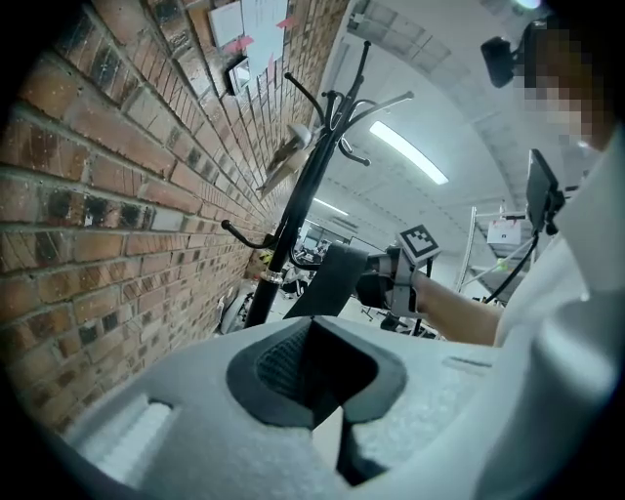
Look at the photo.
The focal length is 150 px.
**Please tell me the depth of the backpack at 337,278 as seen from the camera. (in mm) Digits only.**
223

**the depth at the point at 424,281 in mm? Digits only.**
210

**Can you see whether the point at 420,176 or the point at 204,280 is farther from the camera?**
point at 420,176

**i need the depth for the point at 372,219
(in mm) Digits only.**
4049

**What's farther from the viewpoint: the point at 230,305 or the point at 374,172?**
point at 374,172

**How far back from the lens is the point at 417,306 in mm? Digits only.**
207

